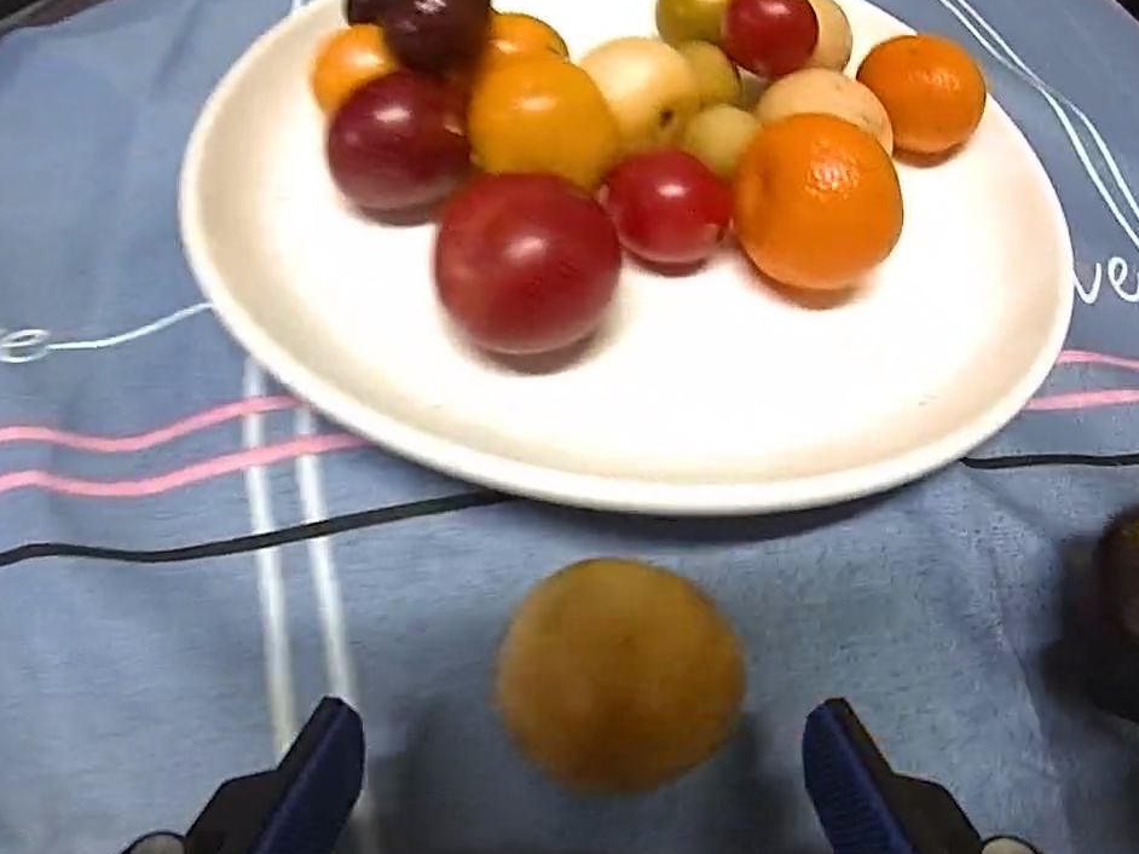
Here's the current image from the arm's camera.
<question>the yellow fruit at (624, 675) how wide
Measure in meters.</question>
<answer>~0.043 meters</answer>
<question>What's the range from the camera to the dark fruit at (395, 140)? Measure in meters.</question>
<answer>~0.161 meters</answer>
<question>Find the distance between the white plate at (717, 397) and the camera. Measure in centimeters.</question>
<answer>~17.1 centimeters</answer>
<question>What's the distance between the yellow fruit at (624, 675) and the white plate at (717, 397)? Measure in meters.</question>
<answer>~0.078 meters</answer>
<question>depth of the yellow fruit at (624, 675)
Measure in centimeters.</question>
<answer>~12.1 centimeters</answer>
